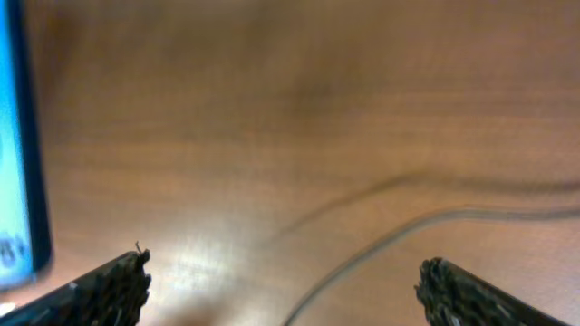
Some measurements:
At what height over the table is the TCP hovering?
around 198 millimetres
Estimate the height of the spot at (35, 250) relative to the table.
around 234 millimetres
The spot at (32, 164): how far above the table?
around 235 millimetres
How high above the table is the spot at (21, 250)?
around 236 millimetres
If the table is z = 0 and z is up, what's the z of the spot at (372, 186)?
around 0 millimetres
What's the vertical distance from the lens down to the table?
around 281 millimetres
